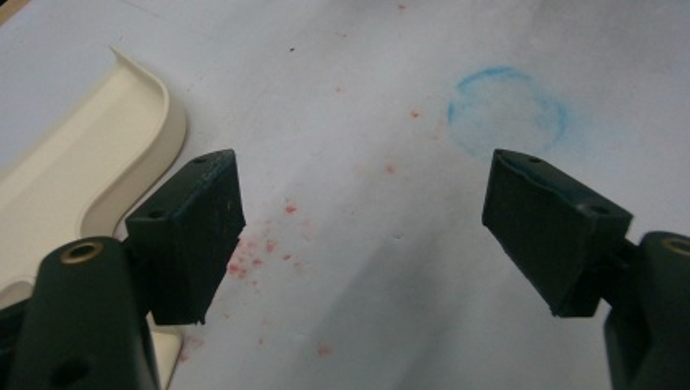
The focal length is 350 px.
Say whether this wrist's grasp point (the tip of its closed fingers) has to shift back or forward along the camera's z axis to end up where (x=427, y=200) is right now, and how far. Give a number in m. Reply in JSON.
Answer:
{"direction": "forward", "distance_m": 0.032}

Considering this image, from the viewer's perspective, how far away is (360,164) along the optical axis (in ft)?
0.504

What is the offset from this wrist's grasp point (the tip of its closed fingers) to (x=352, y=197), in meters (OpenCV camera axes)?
(-0.002, 0.005, 0.040)

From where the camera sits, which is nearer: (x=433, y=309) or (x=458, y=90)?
(x=433, y=309)

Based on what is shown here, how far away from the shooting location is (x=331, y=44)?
0.190 meters

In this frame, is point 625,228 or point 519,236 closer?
point 625,228

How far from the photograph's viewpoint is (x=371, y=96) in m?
0.168

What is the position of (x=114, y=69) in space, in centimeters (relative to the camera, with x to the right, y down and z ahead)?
(-14.5, -8.0, 22.1)

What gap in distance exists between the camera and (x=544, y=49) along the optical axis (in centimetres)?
15.6

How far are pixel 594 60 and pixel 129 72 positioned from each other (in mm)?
245

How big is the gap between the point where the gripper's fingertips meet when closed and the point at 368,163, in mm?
47

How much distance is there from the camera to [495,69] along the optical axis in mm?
158

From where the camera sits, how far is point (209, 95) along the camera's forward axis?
0.197 metres

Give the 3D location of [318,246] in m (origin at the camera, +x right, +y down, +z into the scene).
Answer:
(-0.011, 0.020, 0.143)

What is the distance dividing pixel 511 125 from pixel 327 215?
0.084m

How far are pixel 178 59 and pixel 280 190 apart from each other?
0.415ft

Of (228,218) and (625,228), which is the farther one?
(228,218)

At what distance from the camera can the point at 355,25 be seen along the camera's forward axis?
192 millimetres

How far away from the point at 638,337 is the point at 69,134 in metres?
0.271

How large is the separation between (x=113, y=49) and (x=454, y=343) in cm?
24.0

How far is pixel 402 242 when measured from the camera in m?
0.135

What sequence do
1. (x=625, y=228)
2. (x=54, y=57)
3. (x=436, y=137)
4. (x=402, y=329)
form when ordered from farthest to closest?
(x=54, y=57)
(x=436, y=137)
(x=402, y=329)
(x=625, y=228)

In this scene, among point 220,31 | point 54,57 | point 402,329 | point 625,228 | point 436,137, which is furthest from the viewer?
point 54,57

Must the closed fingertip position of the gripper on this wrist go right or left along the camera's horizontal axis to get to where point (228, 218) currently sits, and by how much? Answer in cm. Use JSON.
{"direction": "left", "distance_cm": 3.8}

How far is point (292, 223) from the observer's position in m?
0.150

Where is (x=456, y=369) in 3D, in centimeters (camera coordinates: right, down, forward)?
(3.6, 5.6, 11.3)

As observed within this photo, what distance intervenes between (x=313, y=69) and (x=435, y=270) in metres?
0.121
